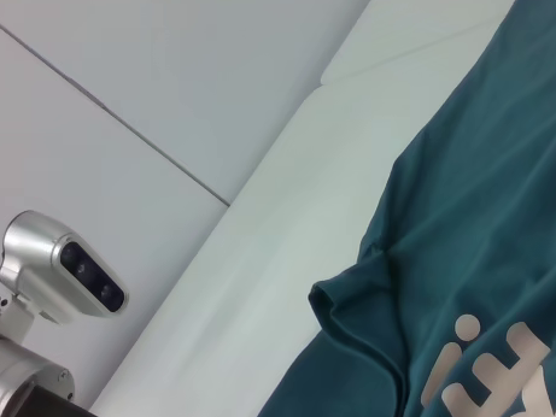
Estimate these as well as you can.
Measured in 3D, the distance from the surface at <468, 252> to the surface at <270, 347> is twenty-one centimetres.
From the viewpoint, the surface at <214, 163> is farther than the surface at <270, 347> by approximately thirty-five centimetres.
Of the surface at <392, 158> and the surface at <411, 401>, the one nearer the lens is the surface at <411, 401>.
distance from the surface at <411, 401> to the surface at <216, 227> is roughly fifty-seven centimetres
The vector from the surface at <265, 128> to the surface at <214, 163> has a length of eight centimetres.
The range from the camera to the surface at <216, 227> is eighty-nine centimetres.
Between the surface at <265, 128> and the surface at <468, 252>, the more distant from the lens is the surface at <265, 128>.
